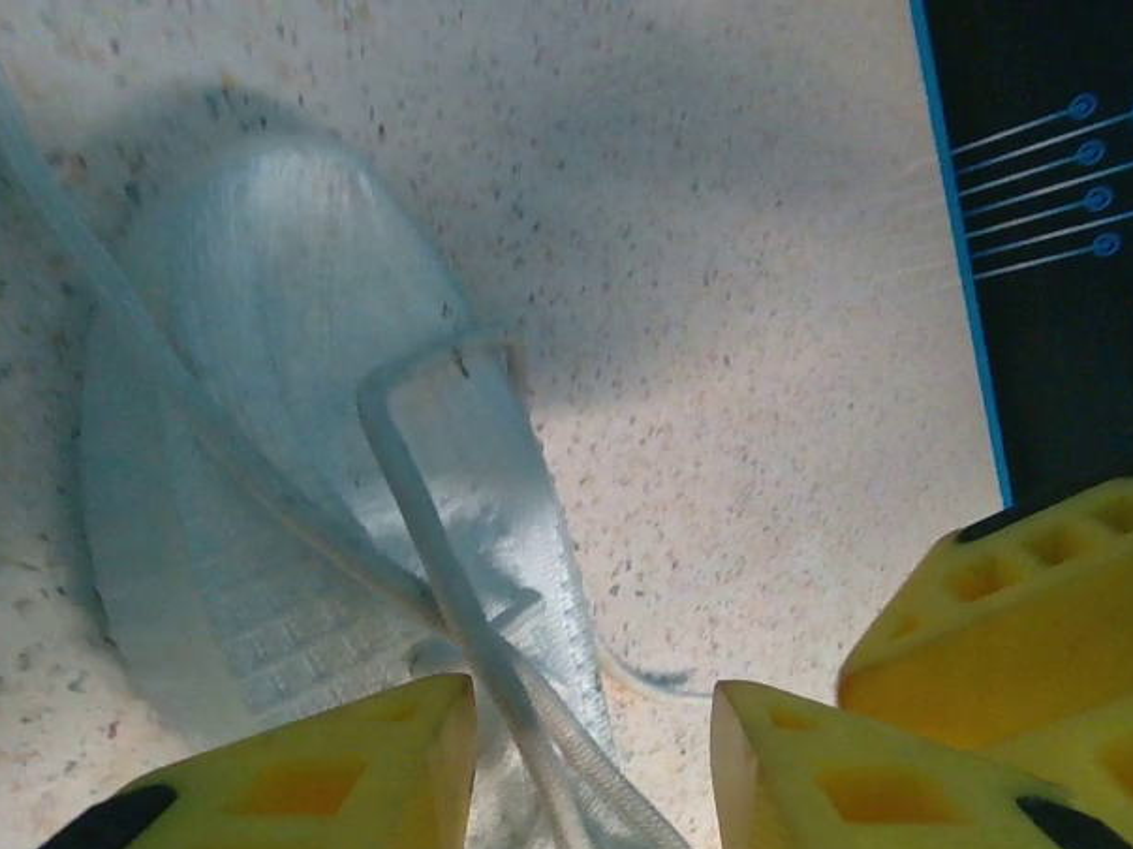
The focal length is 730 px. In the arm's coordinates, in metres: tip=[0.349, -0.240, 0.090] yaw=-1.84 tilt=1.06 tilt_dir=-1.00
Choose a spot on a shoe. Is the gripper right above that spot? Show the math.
Shoe: pixel (303, 376)
Spot straight below the gripper: (494, 707)
Offset right in the image ≈ -0.019 m
Offset up in the image ≈ 0.051 m
Image right, in the arm's axes = (cos(yaw), sin(yaw)) = (cos(-1.84), sin(-1.84)) = (-0.266, -0.964)
Image up, in the arm's axes = (-sin(yaw), cos(yaw)) = (0.964, -0.266)
Move = offset right · image right + offset up · image up = -0.019 · (-0.266, -0.964) + 0.051 · (0.964, -0.266) = (0.054, 0.005) m
New position = tip + move = (0.349, -0.240) + (0.054, 0.005) = (0.403, -0.235) m
Length of the move = √(0.054² + 0.005²) = 0.054 m
Lined up (within 0.02 m)? 0.054 ≥ 0.02, so no
